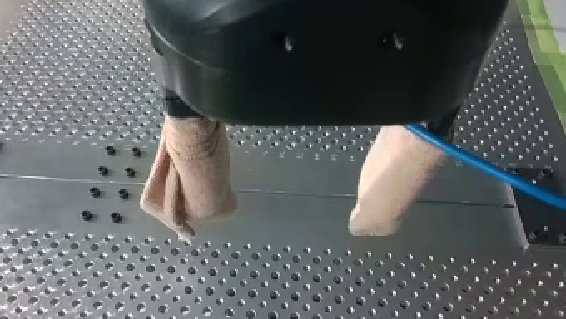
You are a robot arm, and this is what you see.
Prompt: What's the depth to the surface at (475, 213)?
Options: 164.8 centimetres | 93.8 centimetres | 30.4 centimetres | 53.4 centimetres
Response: 53.4 centimetres

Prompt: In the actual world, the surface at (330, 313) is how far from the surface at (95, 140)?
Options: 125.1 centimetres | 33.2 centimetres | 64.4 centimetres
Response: 33.2 centimetres

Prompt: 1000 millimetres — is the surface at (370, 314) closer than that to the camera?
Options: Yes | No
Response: Yes

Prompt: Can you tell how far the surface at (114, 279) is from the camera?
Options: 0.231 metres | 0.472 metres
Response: 0.472 metres

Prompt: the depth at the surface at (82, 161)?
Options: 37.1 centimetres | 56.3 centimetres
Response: 56.3 centimetres

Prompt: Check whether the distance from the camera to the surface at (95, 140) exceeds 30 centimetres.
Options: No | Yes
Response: Yes

